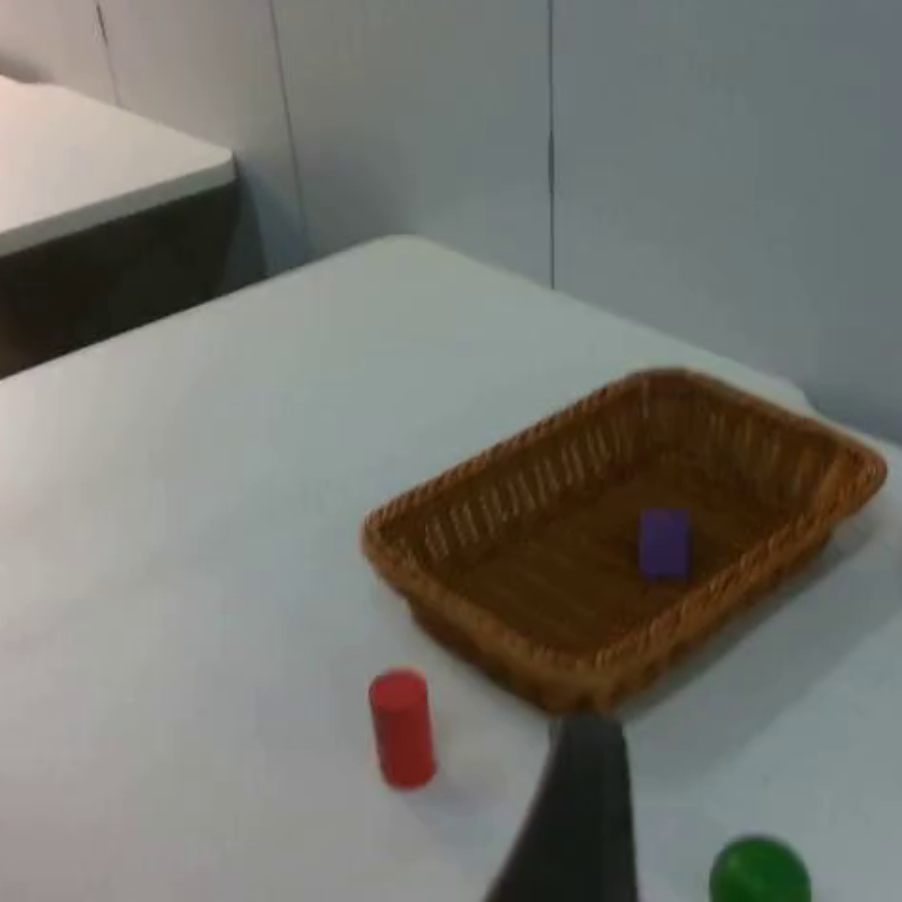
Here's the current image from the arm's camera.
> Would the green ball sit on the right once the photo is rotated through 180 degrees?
no
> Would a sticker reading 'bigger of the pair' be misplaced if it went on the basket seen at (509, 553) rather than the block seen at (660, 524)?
no
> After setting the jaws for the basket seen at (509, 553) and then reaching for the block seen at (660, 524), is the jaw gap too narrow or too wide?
too wide
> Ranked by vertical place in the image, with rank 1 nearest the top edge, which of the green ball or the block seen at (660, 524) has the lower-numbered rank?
the block
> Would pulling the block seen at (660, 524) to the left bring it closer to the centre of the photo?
yes
